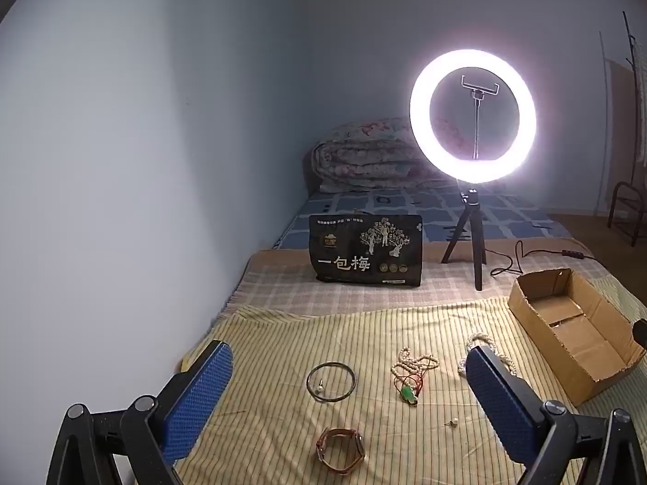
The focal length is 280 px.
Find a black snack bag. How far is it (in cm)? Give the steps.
Location: (366, 251)
Edges: (308, 247), (422, 251)
Span in pixels = sqrt((422 - 308)^2 + (251 - 247)^2) = 114 px
Real span: about 24.0 cm
Depth = focal length * real span / span in pixels = 280 * 24.0 / 114 = 58.9 cm
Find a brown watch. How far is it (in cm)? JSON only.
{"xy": [341, 450], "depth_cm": 29.5}
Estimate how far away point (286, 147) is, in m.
1.00
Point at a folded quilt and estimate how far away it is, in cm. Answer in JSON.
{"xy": [369, 159], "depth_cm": 122.3}
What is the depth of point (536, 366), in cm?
34.8
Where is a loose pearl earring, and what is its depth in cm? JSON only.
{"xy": [453, 422], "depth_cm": 30.4}
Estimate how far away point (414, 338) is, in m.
0.45
